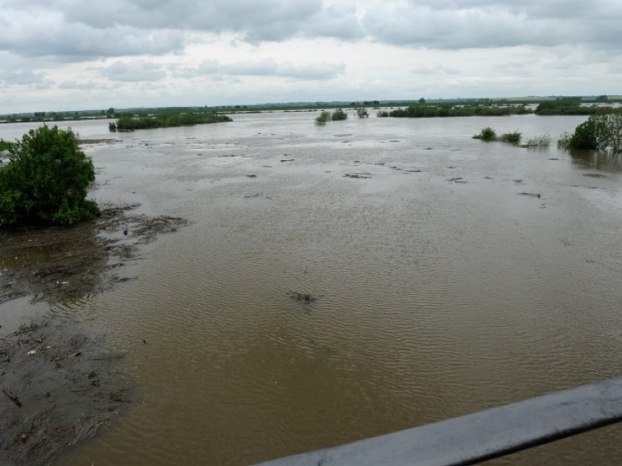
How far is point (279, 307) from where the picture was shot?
9320 mm

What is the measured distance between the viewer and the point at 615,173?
2437cm

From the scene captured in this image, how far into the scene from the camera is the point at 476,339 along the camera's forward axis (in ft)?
26.6

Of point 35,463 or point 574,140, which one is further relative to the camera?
point 574,140

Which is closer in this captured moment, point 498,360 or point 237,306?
point 498,360

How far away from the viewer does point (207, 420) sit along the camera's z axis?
6.15m

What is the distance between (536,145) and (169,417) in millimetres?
35038

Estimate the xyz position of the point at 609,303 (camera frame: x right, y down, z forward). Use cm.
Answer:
(601, 143, 950)

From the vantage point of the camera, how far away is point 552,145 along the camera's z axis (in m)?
35.8

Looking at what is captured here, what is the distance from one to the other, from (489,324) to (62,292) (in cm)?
905

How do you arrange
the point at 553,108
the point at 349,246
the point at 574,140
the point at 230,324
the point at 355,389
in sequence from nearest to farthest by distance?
the point at 355,389
the point at 230,324
the point at 349,246
the point at 574,140
the point at 553,108

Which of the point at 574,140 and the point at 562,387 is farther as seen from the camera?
the point at 574,140

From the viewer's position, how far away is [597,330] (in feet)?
27.8

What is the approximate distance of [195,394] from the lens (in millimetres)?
6686

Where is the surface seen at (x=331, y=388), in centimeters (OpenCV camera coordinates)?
(31, 230, 683)

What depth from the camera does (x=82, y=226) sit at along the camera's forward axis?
15.6 metres

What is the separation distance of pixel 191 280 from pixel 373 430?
6.21m

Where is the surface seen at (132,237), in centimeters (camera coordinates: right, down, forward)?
(-563, 16, 1429)

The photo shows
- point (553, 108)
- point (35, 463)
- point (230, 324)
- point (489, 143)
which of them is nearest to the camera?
point (35, 463)

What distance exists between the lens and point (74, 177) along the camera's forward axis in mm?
16185

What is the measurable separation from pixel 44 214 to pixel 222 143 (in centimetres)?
3135

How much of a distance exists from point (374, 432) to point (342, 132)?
5208 centimetres

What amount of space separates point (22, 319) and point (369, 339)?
6800 mm
